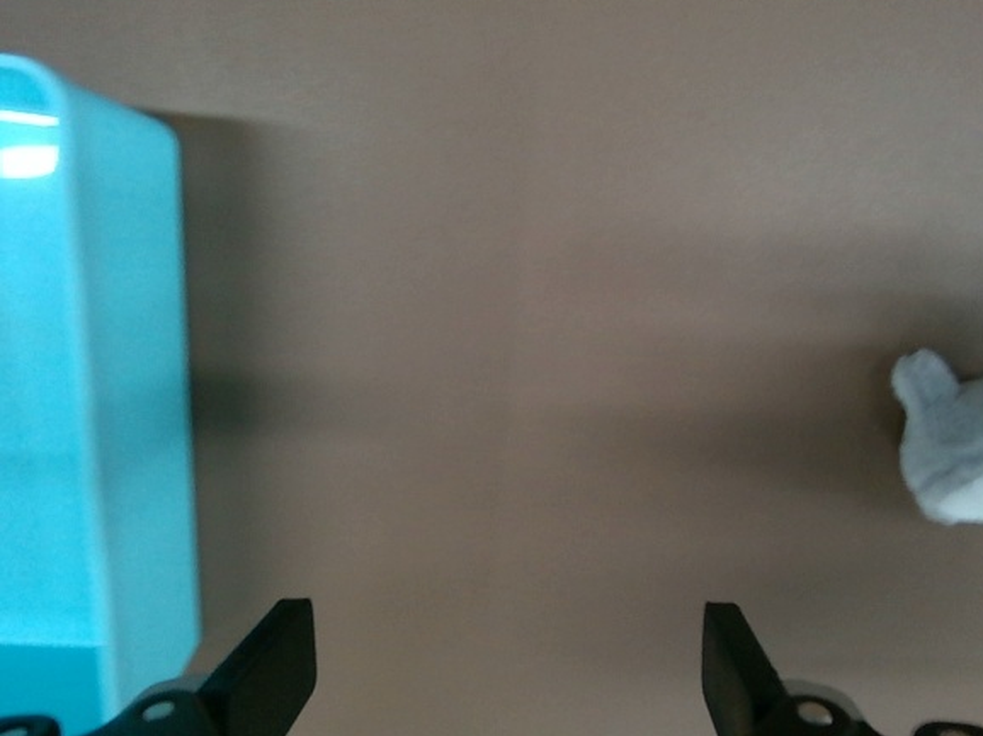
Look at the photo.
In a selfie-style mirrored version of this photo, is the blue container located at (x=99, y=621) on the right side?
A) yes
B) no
A
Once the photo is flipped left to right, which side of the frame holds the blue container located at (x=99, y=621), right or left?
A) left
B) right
B
